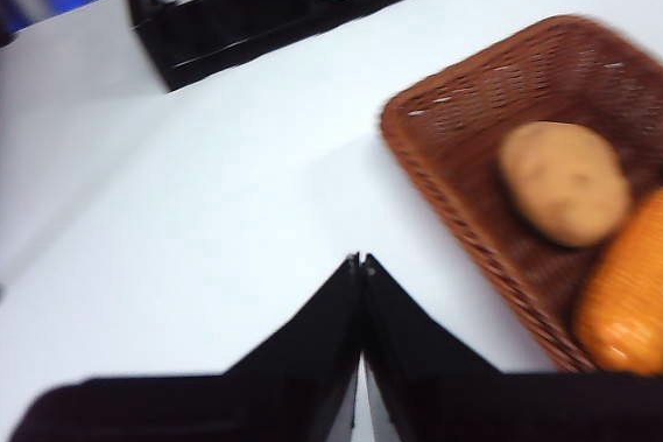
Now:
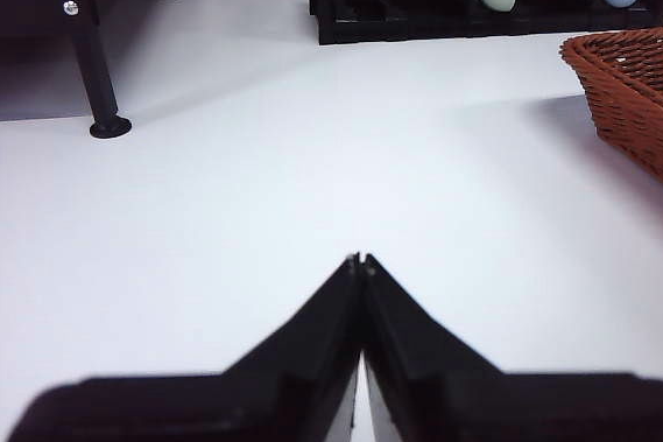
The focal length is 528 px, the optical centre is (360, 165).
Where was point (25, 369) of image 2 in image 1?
out of view
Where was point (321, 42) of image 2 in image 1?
[167, 87]
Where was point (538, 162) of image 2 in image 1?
[379, 227]
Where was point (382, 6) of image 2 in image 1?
[220, 21]
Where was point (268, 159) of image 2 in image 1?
[133, 294]
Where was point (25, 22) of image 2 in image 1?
out of view
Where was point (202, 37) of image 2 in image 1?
[45, 112]
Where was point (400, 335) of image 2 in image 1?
on the gripper
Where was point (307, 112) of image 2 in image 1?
[163, 211]
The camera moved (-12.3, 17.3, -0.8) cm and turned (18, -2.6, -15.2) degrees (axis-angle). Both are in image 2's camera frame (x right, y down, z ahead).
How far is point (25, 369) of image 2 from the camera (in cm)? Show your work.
In image 1: out of view, so can't triangulate
Depth ≈ 22.7 cm
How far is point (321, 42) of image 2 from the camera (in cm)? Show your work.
In image 1: (167, 87)
Lens distortion: small
With the camera's turn undone = (167, 87) rotated by (-18, 2.6, 15.2) degrees = (200, 208)
Shift in y = 208 − 42 = 166 px
Pixels from centre = 208 − 165 = 43 px
Depth = (focal length × move down − pixels from centre × move ahead) / shift = (528 × 17.3 − 43 × (-0.8)) / 166 = (9134.4 − (-34.4)) / 166 = 9168.8 / 166 = 55.2 cm
